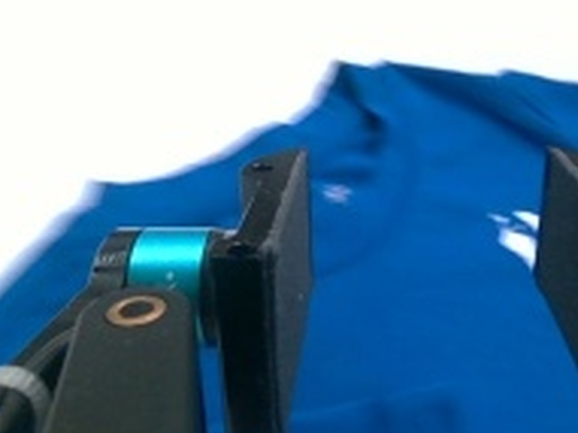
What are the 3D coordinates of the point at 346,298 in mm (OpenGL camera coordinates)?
(18, -25, -206)

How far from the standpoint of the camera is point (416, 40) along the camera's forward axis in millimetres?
337

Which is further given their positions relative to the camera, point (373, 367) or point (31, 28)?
point (31, 28)

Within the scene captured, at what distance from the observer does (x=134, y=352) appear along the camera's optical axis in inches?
2.66

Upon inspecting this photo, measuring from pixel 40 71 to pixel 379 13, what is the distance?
0.589ft

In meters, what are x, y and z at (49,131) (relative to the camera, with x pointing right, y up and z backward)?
(-0.078, 0.028, -0.228)

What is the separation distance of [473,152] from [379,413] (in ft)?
0.441

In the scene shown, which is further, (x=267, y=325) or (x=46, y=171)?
(x=46, y=171)

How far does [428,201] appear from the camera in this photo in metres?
0.246

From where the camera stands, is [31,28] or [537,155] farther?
[537,155]

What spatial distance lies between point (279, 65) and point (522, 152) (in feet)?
0.376

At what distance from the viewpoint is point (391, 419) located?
0.596 feet

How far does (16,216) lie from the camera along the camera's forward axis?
201 mm

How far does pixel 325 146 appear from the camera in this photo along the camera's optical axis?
251 mm

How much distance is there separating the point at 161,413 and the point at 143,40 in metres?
0.238

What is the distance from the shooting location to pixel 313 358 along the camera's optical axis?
18.9 centimetres

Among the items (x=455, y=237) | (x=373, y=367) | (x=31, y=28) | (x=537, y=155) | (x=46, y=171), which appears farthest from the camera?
(x=537, y=155)

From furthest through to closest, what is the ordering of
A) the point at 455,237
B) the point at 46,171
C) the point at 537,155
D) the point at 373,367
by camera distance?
1. the point at 537,155
2. the point at 455,237
3. the point at 46,171
4. the point at 373,367

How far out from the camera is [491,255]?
0.772ft

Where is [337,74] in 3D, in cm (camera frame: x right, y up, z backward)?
(2.1, 6.1, -28.1)

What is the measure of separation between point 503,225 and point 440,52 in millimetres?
125

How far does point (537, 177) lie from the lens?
27.5 cm

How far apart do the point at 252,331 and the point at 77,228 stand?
124 millimetres
